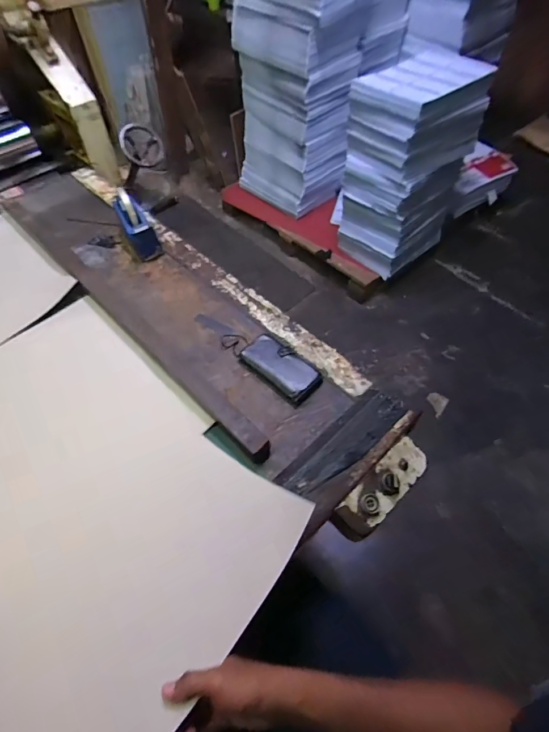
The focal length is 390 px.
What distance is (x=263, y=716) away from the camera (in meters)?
0.407

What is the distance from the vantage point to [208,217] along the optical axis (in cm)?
257.1

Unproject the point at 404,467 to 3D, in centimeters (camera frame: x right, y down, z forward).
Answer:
(21.3, 16.7, 64.7)

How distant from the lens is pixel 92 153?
1.192 m

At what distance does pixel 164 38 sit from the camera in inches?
79.21

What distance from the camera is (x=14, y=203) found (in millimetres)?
1069

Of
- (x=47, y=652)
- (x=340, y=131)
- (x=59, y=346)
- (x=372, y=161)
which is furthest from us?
(x=340, y=131)

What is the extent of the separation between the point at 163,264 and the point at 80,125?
0.549 metres

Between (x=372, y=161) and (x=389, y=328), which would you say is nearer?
(x=372, y=161)

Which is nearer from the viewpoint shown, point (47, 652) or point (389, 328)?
point (47, 652)

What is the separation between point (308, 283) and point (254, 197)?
0.753 meters

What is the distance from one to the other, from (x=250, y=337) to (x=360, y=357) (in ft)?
4.167

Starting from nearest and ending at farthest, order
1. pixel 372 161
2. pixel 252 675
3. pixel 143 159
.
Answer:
pixel 252 675
pixel 143 159
pixel 372 161

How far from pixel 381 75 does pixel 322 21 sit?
0.305 meters

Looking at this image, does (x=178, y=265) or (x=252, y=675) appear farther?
(x=178, y=265)

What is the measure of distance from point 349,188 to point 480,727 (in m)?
1.833

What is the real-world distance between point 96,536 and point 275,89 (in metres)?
2.025

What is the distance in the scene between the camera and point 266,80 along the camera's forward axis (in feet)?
6.201

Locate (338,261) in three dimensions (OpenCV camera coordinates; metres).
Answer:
(0.344, -0.559, 2.107)

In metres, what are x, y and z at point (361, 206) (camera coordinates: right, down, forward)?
(0.402, -0.735, 1.823)

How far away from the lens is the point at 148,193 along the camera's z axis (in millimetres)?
2593

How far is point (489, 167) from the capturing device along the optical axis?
7.726 ft

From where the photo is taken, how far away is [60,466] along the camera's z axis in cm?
73.8
